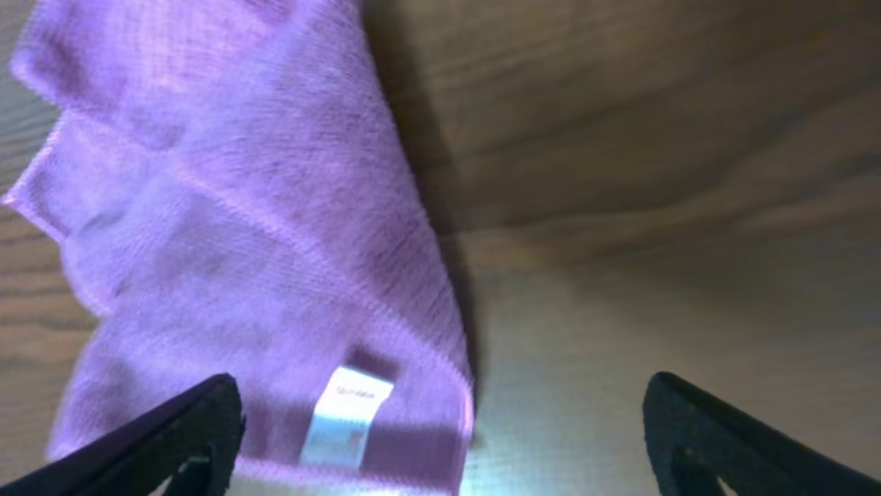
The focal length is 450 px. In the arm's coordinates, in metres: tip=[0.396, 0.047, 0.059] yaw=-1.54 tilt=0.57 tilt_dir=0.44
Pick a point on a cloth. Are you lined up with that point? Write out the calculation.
Cloth: at (236, 236)
Where the gripper would land: (484, 359)
Gap right in the image ≈ -0.097 m
Gap up in the image ≈ 0.046 m
Image right, in the arm's axes = (cos(yaw), sin(yaw)) = (cos(-1.54), sin(-1.54)) = (0.031, -1.000)
Image up, in the arm's axes = (-sin(yaw), cos(yaw)) = (1.000, 0.031)
Move = gap right × image right + gap up × image up = -0.097 × (0.031, -1.000) + 0.046 × (1.000, 0.031) = (0.043, 0.098) m
Target = tip + move = (0.396, 0.047) + (0.043, 0.098) = (0.439, 0.145) m
Distance to move = √(0.043² + 0.098²) = 0.107 m
Lined up (within 0.02 m)? 0.107 ≥ 0.02, so no
